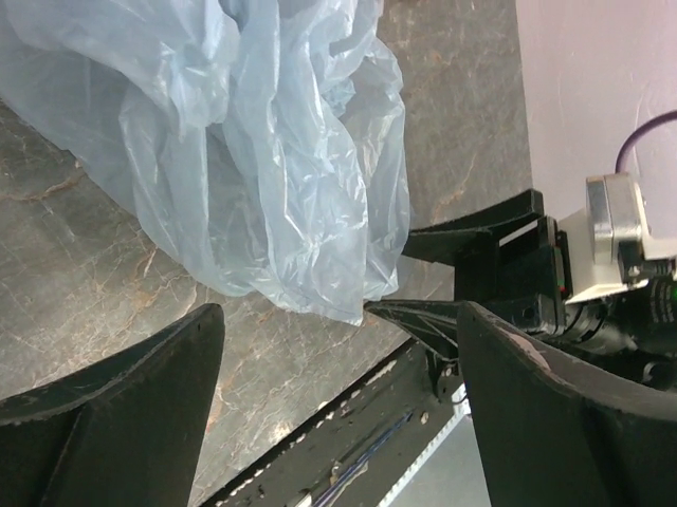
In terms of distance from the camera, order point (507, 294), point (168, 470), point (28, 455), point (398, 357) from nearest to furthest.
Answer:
point (28, 455) → point (168, 470) → point (507, 294) → point (398, 357)

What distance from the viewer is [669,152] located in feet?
2.024

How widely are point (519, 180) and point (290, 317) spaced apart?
47.4 cm

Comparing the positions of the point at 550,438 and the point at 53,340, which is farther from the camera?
the point at 53,340

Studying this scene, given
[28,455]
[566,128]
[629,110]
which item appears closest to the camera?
[28,455]

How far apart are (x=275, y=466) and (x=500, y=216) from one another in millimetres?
237

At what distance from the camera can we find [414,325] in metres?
0.339

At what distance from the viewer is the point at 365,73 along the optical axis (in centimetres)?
25.3

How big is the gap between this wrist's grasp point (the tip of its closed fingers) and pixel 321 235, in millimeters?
70

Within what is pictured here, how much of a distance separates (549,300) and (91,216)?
259 mm

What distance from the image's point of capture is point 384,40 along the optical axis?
41.2 cm

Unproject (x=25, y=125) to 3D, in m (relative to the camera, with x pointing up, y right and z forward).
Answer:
(0.059, -0.144, 0.211)

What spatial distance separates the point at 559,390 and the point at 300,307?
0.174 metres

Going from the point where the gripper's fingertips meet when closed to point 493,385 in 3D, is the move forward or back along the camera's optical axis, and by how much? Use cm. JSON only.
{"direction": "back", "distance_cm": 3.8}

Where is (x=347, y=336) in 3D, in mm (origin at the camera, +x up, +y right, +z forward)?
(-69, 8, 382)

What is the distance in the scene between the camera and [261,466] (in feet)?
1.039

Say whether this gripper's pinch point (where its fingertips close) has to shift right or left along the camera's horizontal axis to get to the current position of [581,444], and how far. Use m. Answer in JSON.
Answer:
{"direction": "right", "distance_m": 0.038}

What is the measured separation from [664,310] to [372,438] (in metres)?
0.251

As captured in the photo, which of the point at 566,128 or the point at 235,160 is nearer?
the point at 235,160

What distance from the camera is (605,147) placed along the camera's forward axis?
2.176 feet

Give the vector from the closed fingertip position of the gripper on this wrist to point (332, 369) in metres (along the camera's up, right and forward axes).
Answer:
(-0.074, -0.004, 0.219)

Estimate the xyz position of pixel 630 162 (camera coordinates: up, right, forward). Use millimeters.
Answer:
(132, 421, 649)

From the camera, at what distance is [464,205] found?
1.755 ft

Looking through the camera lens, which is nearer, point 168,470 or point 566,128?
point 168,470

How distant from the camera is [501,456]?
0.107m

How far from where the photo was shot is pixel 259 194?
18.7 cm

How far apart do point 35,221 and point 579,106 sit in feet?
2.312
